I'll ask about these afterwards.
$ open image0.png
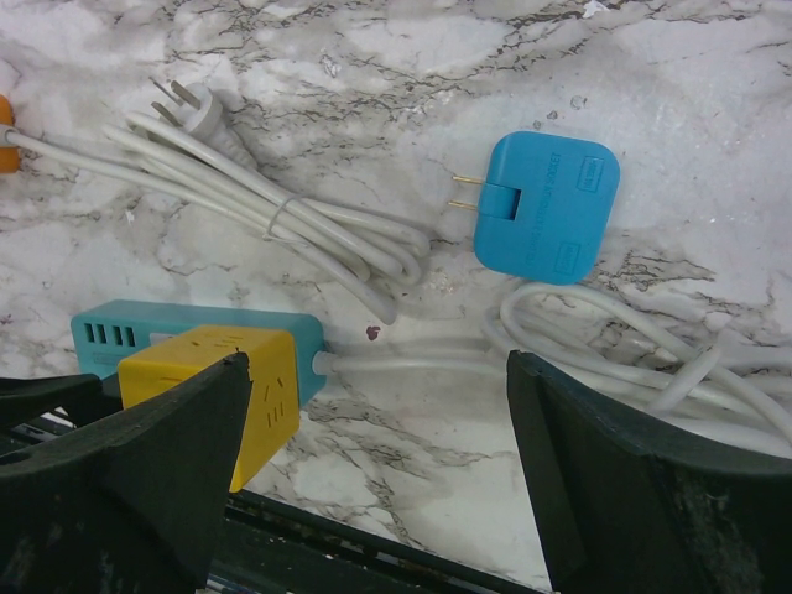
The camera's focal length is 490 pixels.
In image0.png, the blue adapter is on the right.
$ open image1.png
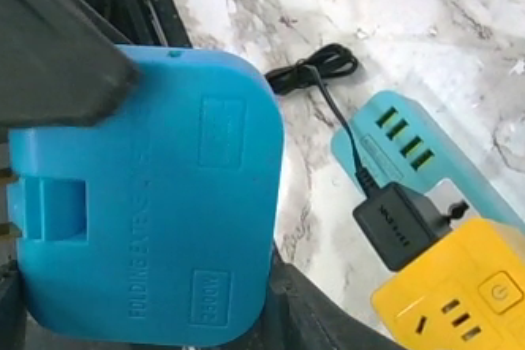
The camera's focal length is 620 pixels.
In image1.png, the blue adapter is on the left.
